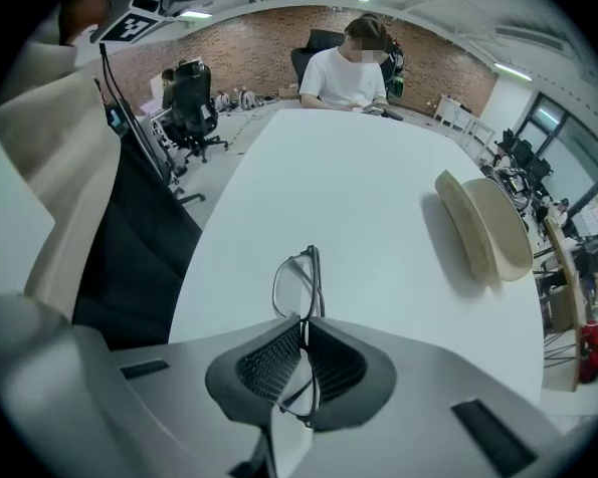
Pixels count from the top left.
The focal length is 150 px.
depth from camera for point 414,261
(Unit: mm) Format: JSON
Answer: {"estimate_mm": 139}
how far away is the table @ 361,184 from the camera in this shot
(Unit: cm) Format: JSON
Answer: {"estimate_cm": 20.2}
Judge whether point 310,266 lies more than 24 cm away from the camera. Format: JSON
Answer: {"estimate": false}
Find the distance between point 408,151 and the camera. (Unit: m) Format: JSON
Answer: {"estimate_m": 0.260}
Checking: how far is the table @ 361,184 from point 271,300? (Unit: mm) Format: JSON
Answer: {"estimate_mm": 190}
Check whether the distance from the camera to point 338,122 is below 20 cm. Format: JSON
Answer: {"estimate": false}
